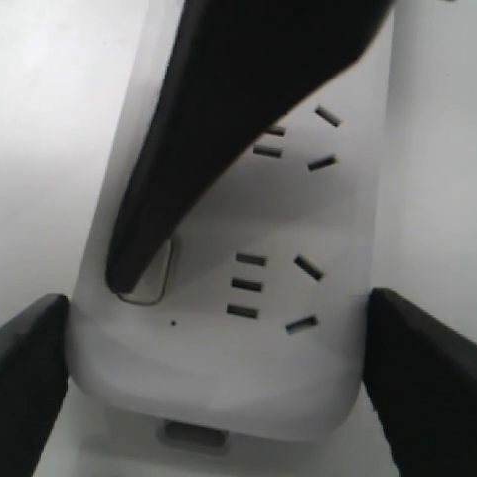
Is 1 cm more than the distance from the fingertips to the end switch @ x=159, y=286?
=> no
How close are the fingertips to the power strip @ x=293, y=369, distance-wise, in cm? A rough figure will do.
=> 2
